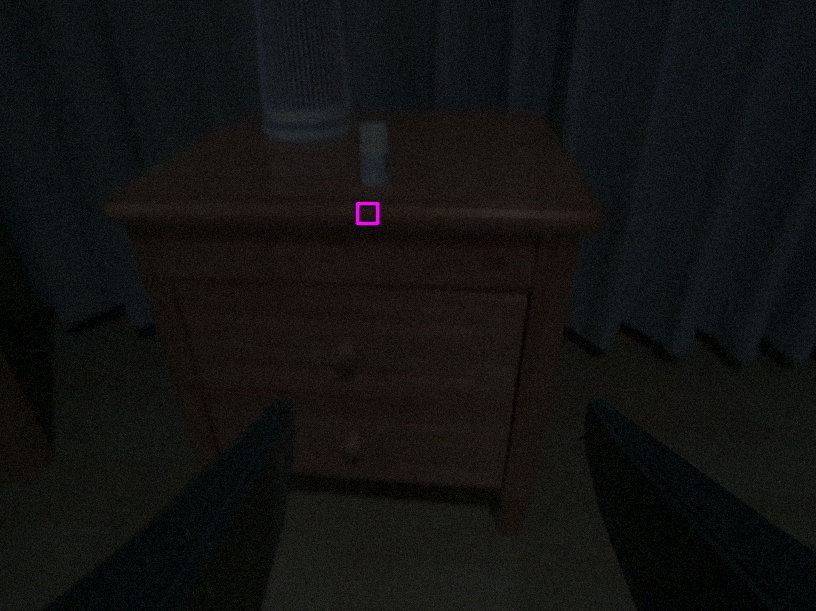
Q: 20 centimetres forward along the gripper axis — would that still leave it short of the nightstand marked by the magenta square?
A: Yes
